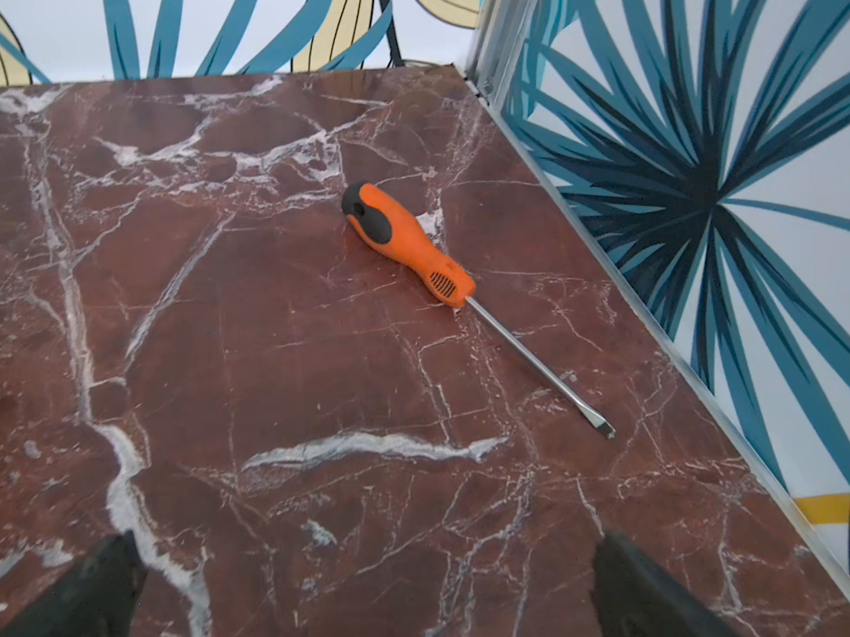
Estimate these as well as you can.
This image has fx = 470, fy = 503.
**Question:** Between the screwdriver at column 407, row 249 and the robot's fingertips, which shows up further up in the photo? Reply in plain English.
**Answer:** The screwdriver at column 407, row 249 is further up in the photo.

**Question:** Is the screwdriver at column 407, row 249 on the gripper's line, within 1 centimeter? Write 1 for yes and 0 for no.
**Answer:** 0

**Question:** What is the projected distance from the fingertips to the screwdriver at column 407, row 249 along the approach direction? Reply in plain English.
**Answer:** The remaining forward travel before the fingers are even with the screwdriver at column 407, row 249 is 8.0 inches.

